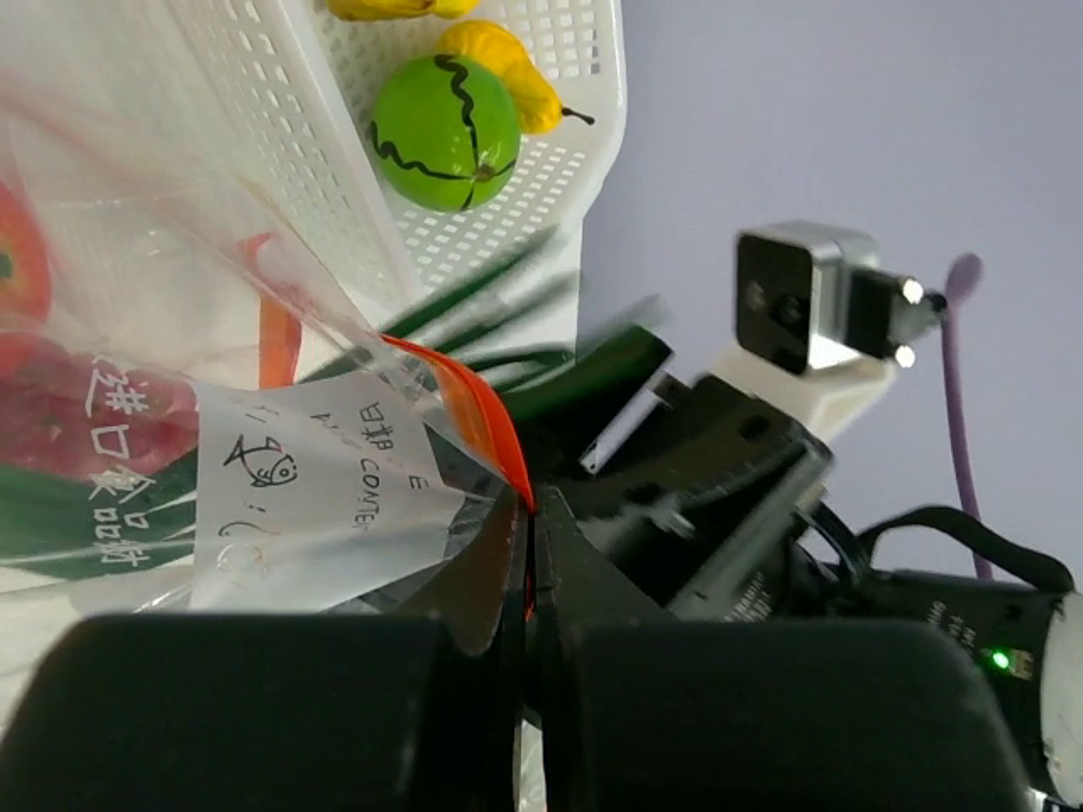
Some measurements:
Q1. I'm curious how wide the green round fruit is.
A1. 0.080 m

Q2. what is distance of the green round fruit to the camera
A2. 0.341 m

